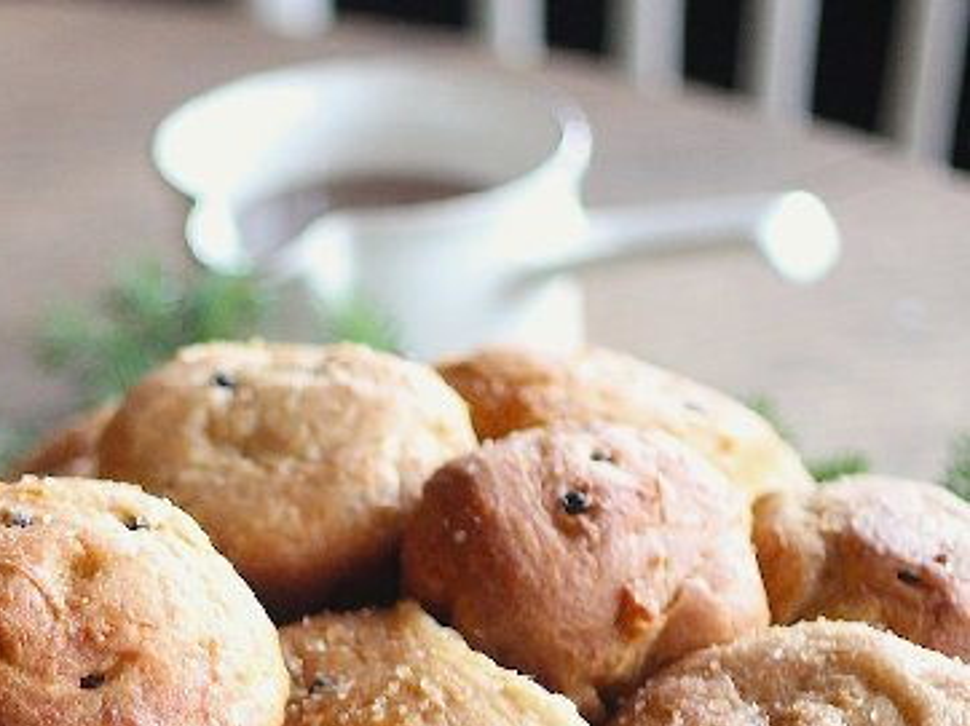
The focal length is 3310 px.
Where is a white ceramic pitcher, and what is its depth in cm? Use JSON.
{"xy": [459, 231], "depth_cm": 78.4}
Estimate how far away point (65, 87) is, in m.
1.03
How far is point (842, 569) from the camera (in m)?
0.62
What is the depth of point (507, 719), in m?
0.59
